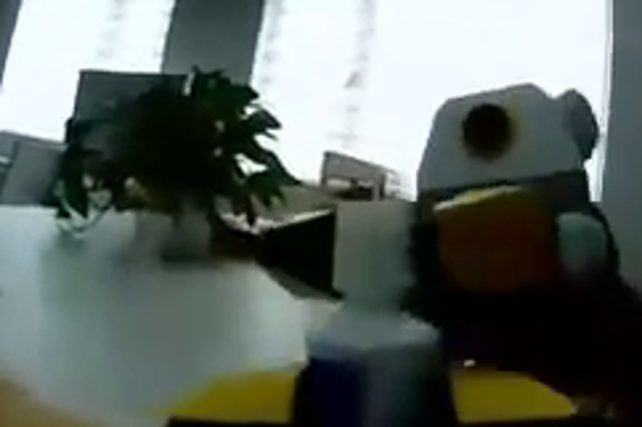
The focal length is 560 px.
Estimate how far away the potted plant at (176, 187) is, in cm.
113.0
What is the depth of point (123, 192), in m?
1.009
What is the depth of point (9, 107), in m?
4.020
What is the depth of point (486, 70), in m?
2.708
